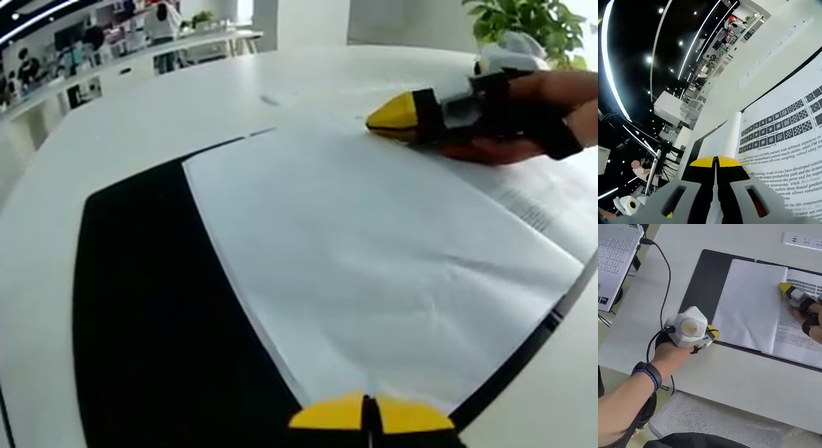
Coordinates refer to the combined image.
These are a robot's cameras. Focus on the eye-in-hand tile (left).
Looking at pixel x=232, y=323 and the potted plant at x=530, y=20, the one further back is the potted plant at x=530, y=20.
Looking at pixel x=566, y=184 and pixel x=452, y=271, the one further back is pixel x=566, y=184.
Looking at pixel x=229, y=176 and pixel x=476, y=349, the one further back is pixel x=229, y=176.
